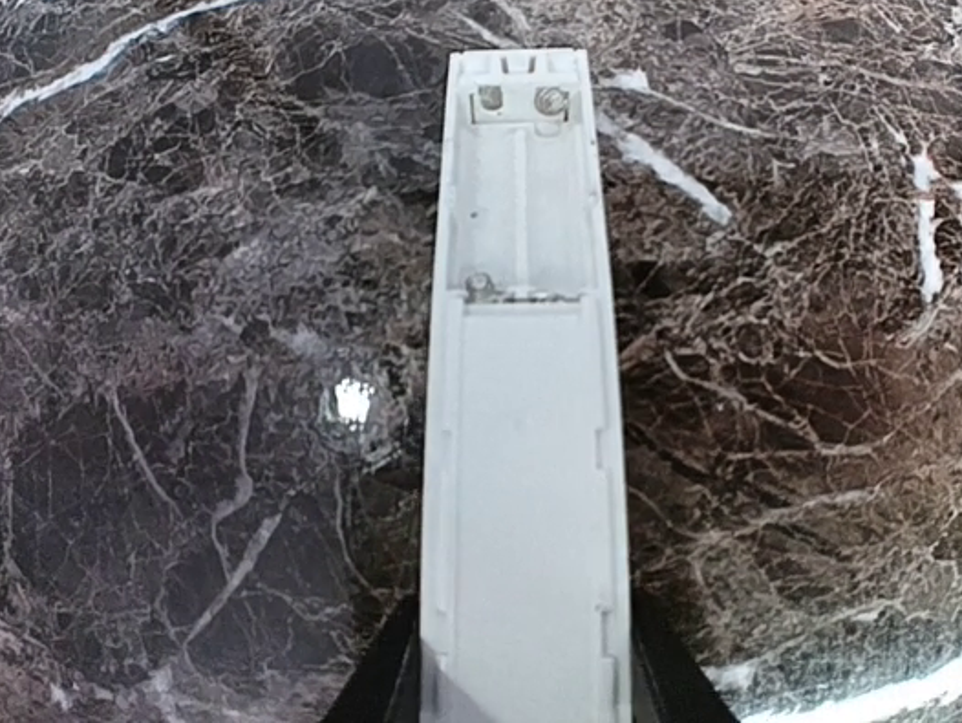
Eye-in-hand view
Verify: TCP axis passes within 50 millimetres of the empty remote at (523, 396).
yes
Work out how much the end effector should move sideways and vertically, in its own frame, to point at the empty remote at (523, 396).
0.1 centimetres to the left, 3.5 centimetres up
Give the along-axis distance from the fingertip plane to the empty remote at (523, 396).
around 1.5 centimetres
